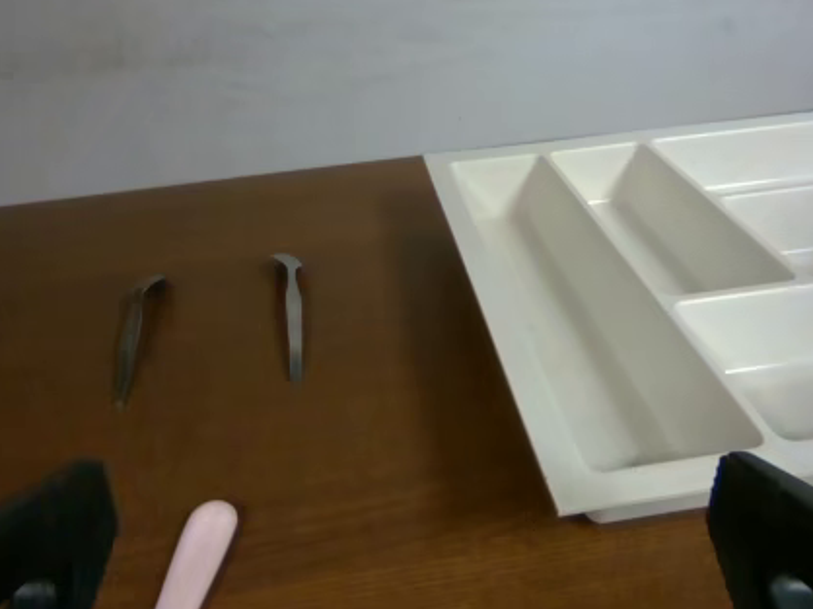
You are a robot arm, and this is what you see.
How far forward until the jaws are level with the tray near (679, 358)? Answer in a sentence.
The approach depth from the fingertips to the tray is about 186 millimeters.
How does the arm need to move the fingertips, in the gripper frame, to reach the pink handle? Answer in a sentence.
In gripper coordinates, the offset from the fingertips to the pink handle is 91 millimeters to the left, 152 millimeters down and 125 millimeters forward.
Exercise: find the lateral displacement from the fingertips to the tray. Answer in a sentence.
I need to move sideways to line up with the tray, and the move is 129 millimeters to the right.
